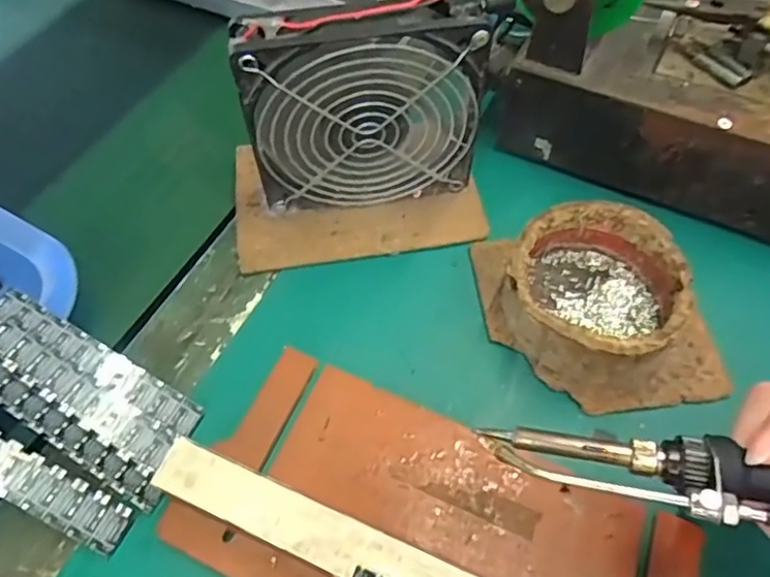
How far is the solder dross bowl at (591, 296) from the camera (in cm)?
30.4
